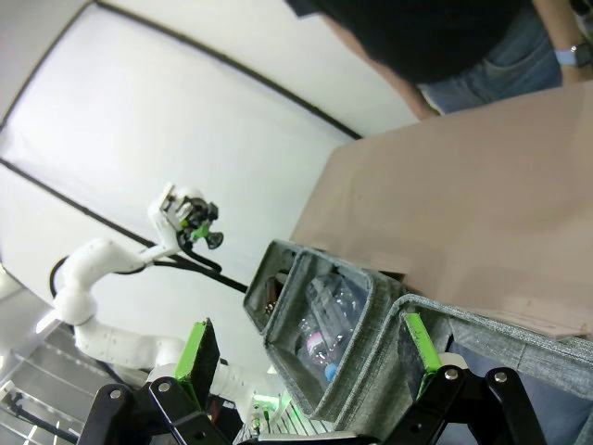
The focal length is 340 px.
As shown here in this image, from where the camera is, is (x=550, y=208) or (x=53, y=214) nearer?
(x=550, y=208)

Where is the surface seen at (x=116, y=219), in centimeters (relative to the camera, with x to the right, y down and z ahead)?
(-85.2, -4.7, 143.3)

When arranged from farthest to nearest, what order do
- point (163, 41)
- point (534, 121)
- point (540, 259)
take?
point (163, 41), point (534, 121), point (540, 259)

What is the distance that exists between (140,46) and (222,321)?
150.9 cm

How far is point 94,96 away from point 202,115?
578mm

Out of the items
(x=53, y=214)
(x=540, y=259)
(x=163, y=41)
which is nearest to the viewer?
(x=540, y=259)

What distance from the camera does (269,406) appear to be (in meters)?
0.913

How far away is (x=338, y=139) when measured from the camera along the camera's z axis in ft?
6.108

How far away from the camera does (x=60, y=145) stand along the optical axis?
1.294m

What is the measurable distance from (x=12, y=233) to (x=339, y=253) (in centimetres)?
173.9

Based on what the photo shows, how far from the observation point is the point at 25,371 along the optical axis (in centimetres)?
262.2

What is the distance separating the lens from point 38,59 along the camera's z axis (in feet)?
3.665

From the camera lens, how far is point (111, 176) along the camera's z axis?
1427 mm

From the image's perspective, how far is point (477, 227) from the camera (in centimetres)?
41.7

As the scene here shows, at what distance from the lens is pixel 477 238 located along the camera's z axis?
0.408 metres

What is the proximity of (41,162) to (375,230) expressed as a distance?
1.516 metres

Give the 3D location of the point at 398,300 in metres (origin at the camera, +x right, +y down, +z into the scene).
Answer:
(0.116, 0.081, 0.365)

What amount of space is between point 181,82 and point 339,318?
151.2cm

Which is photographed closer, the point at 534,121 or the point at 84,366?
the point at 534,121

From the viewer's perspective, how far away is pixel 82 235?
1.403 m

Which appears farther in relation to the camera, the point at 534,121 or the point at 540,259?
the point at 534,121

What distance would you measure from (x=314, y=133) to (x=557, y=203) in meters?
1.609

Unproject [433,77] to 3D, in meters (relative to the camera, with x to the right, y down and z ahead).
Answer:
(0.269, -0.300, 0.582)
